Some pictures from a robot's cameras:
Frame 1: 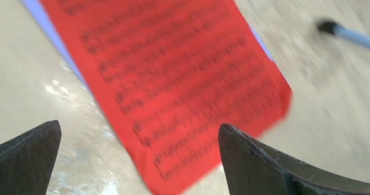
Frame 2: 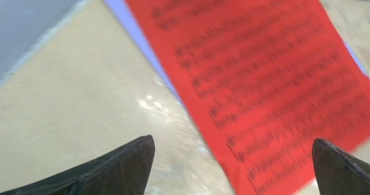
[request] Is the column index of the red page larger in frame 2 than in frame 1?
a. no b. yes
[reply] b
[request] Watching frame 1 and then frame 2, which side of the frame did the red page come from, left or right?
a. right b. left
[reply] b
